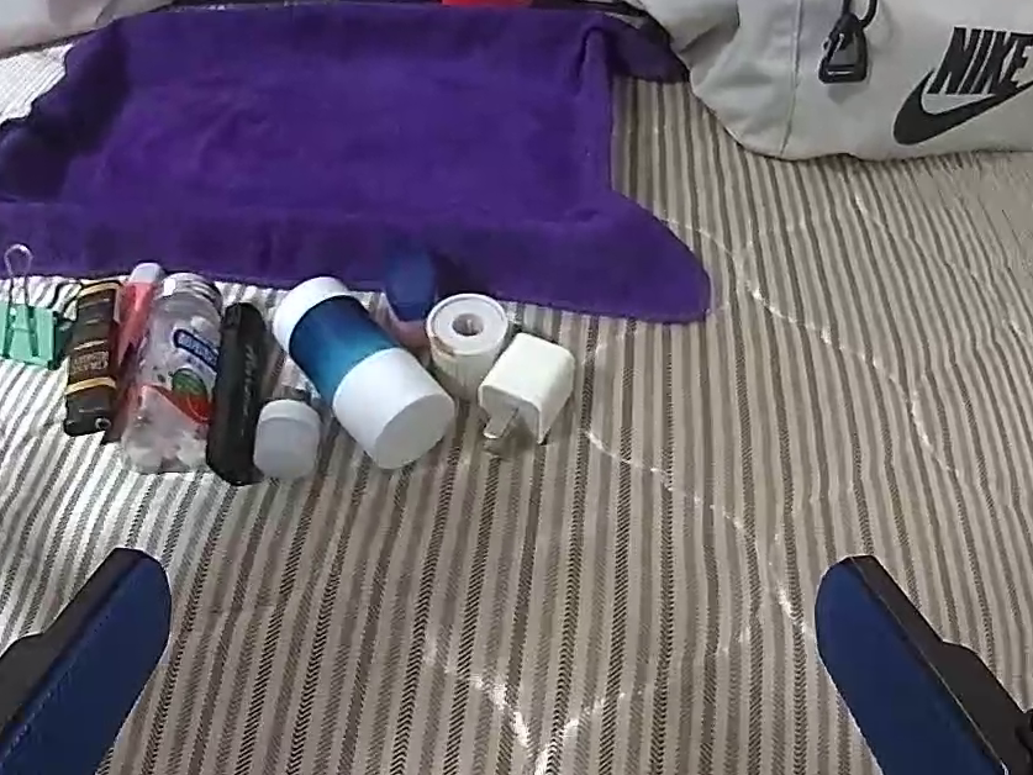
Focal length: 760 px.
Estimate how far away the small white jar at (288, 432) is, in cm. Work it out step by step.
True size ≈ 3.0 cm
Endpoints: (282, 480), (294, 399)
Apparent size = √((294 - 282)² + (480 - 399)²) = 82 px
Depth = focal length × true size / apparent size = 760 × 3.0 / 82 = 27.8 cm
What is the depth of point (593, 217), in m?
0.309
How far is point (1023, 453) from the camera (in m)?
0.277
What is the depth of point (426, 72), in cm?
44.8
